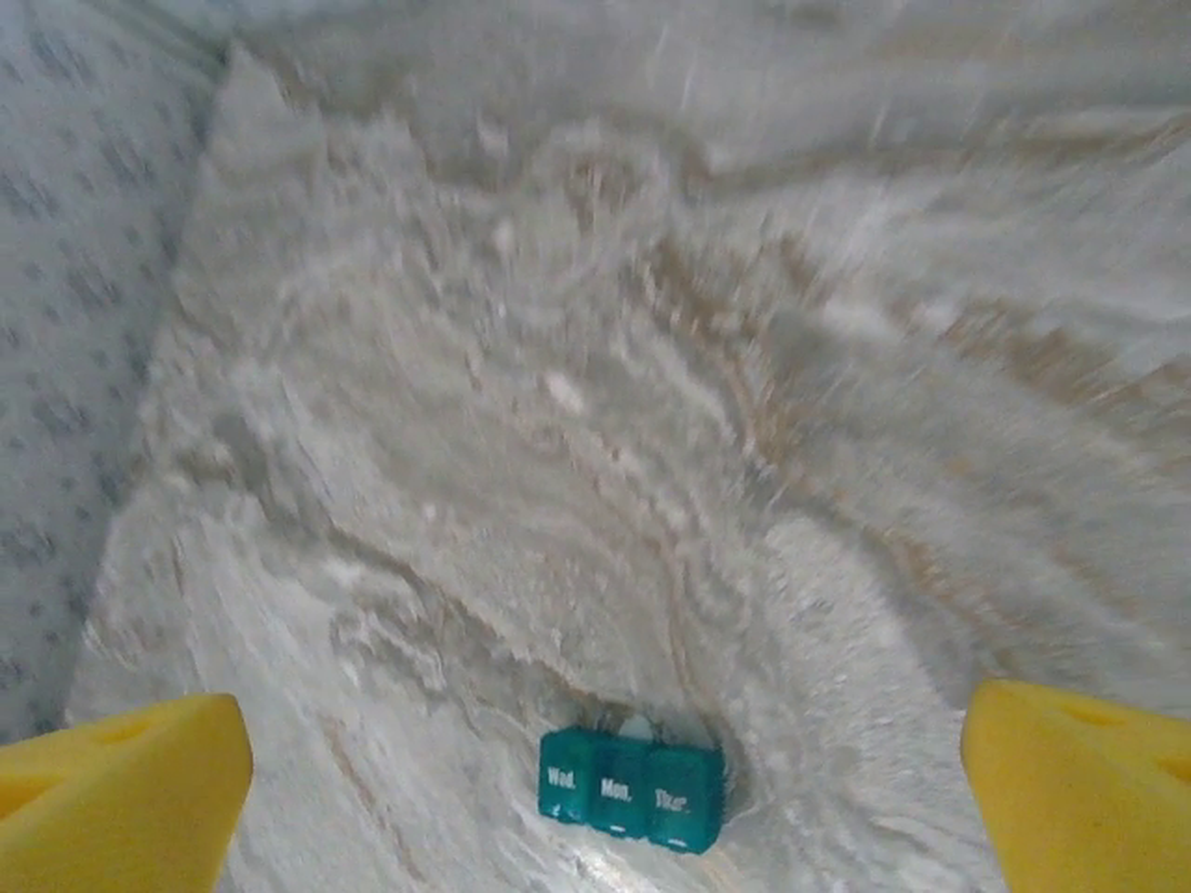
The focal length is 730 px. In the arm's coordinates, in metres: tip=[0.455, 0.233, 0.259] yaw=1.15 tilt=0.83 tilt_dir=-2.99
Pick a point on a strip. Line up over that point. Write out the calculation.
Strip: pixel (633, 786)
Going straight down, the gripper lands at: (904, 642)
Error right in the picture ≈ -0.115 m
Error up in the picture ≈ -0.060 m
Picture right, in the arm's axes = (cos(yaw), sin(yaw)) = (cos(1.15), sin(1.15)) = (0.408, 0.913)
Picture up, in the arm's axes = (-sin(yaw), cos(yaw)) = (-0.913, 0.408)
Move = error right * picture right + error up * picture up = -0.115 * (0.408, 0.913) + (-0.060) * (-0.913, 0.408) = (0.008, -0.129) m
New position = tip + move = (0.455, 0.233) + (0.008, -0.129) = (0.463, 0.104) m
Length of the move = sqrt(0.008^2 + (-0.129)^2) = 0.129 m
Lined up already (within 0.02 m)? 0.129 >= 0.02, so no
